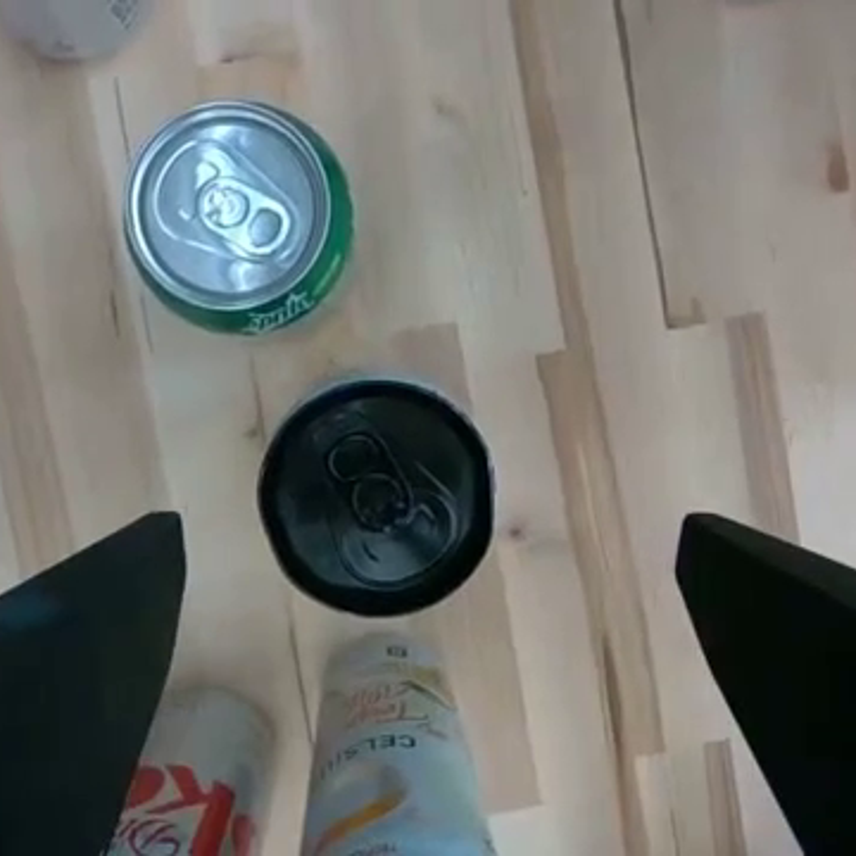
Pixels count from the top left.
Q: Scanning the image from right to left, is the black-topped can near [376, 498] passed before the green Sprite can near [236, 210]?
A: yes
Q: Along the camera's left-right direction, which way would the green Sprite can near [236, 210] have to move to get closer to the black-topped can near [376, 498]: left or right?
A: right
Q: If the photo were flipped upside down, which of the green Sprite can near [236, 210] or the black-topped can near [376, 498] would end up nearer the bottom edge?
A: the green Sprite can
